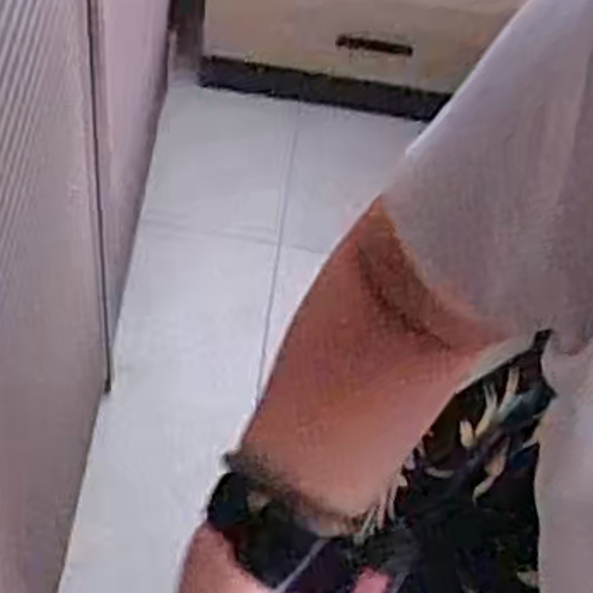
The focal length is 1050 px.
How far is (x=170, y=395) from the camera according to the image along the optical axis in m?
1.63

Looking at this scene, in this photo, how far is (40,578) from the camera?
47.06 inches

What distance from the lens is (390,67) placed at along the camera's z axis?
1.65m

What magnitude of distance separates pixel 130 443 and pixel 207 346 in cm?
19.4

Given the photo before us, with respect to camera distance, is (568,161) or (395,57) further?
(395,57)

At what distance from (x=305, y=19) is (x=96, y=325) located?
0.56 m

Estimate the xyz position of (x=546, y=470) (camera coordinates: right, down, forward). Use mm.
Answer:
(75, 53, 326)

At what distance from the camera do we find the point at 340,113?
1746 mm

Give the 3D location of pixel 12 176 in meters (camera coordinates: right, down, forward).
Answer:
(-0.307, -0.129, 1.119)

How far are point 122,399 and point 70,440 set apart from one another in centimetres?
31.5

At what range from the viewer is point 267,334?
1.65 metres

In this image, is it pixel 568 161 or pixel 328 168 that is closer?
pixel 568 161

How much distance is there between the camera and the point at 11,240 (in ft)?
3.84

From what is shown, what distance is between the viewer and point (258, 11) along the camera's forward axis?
1.51m

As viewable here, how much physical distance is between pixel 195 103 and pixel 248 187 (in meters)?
0.19

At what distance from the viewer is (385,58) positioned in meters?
1.63

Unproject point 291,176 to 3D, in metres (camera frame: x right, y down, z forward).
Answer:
(-0.010, -0.192, 1.695)

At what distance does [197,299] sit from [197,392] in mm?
147

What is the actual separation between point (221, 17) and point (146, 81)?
18.7 cm

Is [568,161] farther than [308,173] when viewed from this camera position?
No

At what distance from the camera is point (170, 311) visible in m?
1.60
